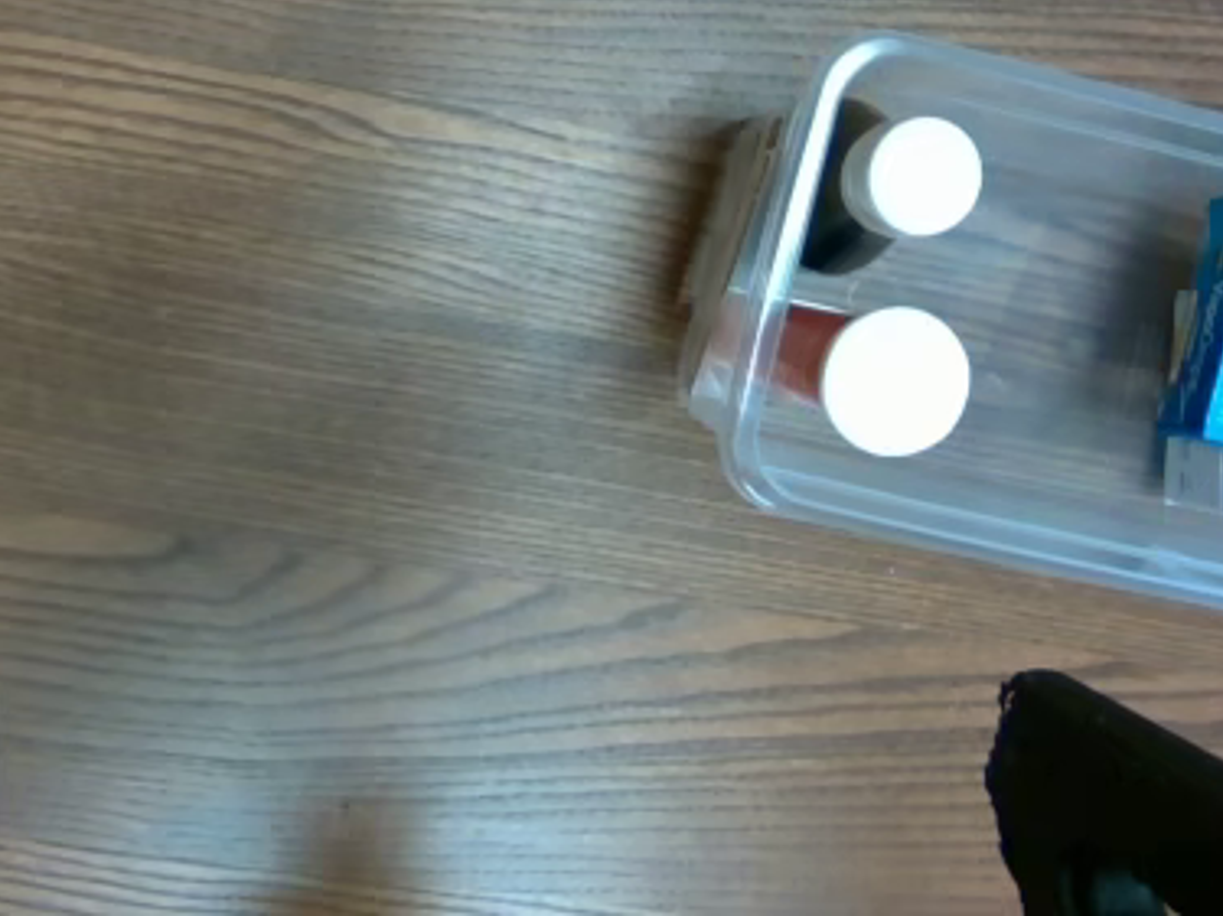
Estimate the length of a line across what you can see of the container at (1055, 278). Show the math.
Actual size ≈ 14.4 cm
Edge pixels: (1081, 578), (1182, 106)
Apparent size = √((1182 - 1081)² + (578 - 106)²) = 483 px
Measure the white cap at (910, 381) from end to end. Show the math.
Actual size ≈ 3.4 cm
Edge pixels: (823, 381), (970, 381)
Apparent size = 970 - 823 = 147 px
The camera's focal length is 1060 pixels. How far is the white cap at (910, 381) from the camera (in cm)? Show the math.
Distance = focal length × actual size / apparent size = 1060 × 3.4 / 147 = 24.5 cm
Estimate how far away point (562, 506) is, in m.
0.382
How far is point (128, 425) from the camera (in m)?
0.365
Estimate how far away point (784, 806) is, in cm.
40.0
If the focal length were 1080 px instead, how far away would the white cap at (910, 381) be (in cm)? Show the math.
Distance = focal length × actual size / apparent size = 1080 × 3.4 / 147 = 25.0 cm
